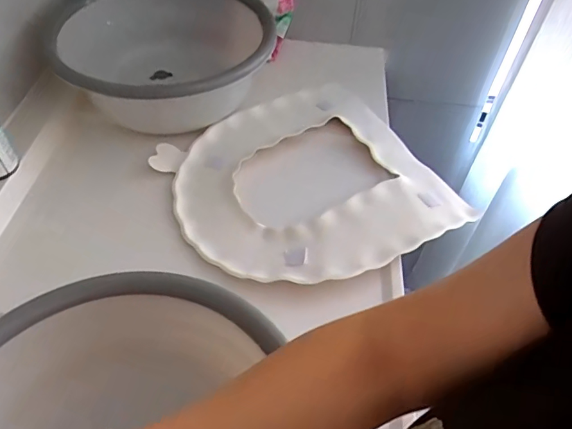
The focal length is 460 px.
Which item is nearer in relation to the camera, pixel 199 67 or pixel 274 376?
pixel 274 376

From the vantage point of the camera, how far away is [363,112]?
810mm

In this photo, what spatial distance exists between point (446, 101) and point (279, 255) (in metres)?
0.638

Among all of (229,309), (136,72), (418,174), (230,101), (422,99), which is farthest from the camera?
(422,99)

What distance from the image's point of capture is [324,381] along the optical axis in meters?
0.331

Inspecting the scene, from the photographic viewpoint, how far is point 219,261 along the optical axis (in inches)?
24.61

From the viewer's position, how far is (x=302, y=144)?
74.2cm

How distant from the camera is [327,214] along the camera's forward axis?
66.0 centimetres

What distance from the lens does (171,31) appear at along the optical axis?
867 mm

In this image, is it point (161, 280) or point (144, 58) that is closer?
point (161, 280)

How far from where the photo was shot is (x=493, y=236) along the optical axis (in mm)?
1218

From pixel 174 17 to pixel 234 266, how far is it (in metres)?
0.513

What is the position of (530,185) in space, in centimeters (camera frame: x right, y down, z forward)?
(59.4, -7.1, 112.3)

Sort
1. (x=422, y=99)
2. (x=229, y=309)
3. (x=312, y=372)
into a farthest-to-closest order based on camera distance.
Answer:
(x=422, y=99)
(x=229, y=309)
(x=312, y=372)

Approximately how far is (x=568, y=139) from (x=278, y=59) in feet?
2.188

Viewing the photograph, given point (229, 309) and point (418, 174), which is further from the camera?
point (418, 174)

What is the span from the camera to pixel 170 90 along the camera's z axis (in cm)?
66.0

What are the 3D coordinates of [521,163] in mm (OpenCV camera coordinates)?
(543, -118, 1066)

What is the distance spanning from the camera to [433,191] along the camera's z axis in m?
0.711

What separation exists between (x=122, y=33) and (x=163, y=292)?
607mm

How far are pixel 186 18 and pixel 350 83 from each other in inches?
16.26

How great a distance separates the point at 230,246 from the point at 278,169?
0.155 m

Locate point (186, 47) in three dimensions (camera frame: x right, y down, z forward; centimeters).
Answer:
(-19.0, -31.7, 88.1)
